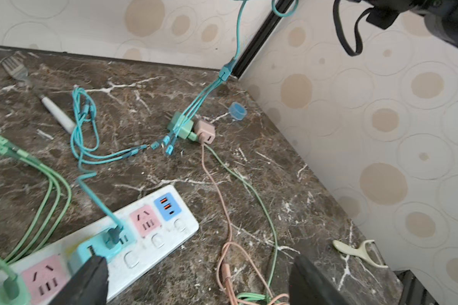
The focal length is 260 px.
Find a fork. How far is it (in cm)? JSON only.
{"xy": [12, 63], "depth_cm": 42.9}
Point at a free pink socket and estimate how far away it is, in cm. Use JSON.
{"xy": [45, 278], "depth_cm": 25.4}
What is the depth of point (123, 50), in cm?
65.0
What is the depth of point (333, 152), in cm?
75.6
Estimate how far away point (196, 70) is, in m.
0.777
